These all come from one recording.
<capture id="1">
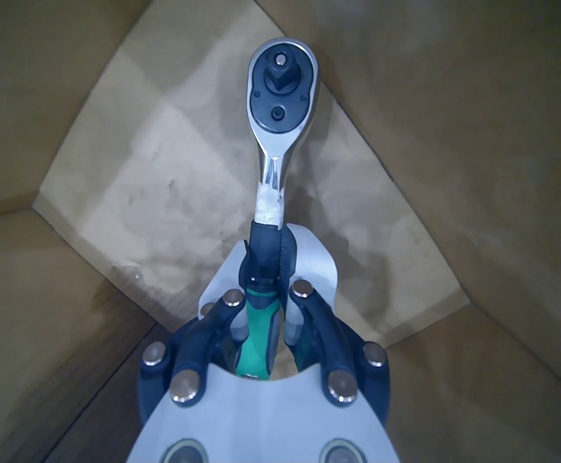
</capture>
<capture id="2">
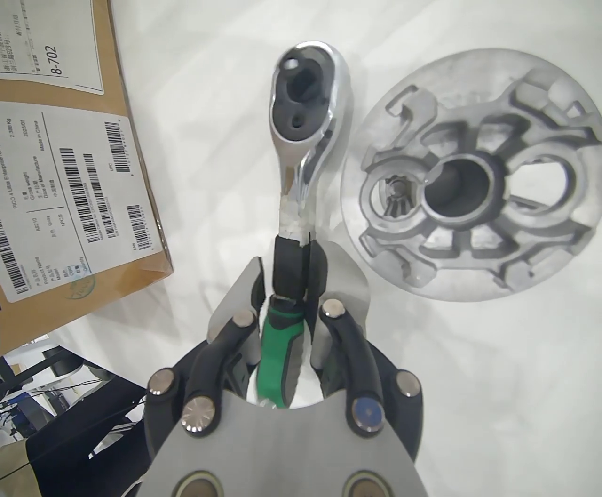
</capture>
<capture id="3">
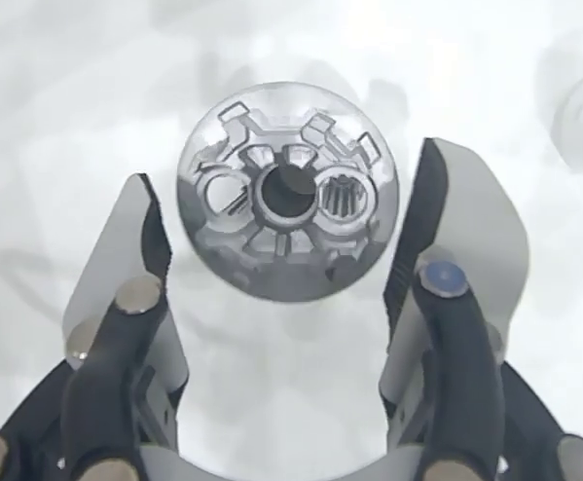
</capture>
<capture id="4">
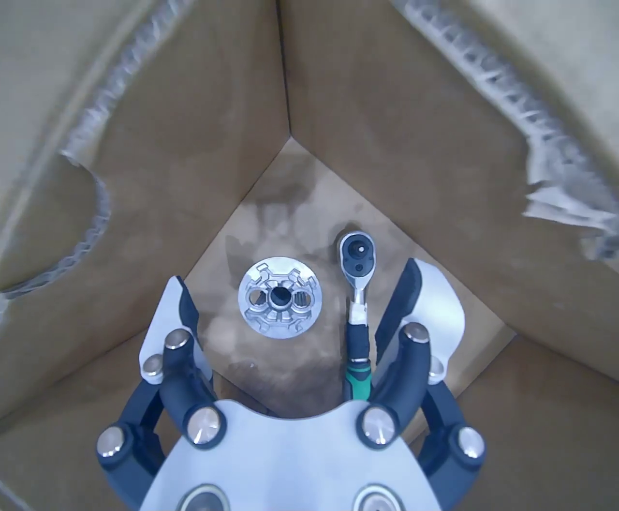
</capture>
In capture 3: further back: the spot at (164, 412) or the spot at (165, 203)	spot at (165, 203)
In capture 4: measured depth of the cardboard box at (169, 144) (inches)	3.6
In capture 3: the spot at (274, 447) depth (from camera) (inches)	8.9
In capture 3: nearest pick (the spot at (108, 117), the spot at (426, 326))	spot at (426, 326)
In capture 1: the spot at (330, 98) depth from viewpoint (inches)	4.7
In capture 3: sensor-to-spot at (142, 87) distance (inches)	6.6
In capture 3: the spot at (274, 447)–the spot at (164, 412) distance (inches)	5.9
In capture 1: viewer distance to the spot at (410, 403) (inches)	5.6
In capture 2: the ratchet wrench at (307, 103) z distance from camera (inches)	3.3
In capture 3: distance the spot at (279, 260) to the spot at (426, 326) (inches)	1.9
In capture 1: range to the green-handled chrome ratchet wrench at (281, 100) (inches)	3.4
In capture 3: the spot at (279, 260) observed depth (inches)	4.7
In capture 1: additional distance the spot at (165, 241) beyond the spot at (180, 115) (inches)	1.2
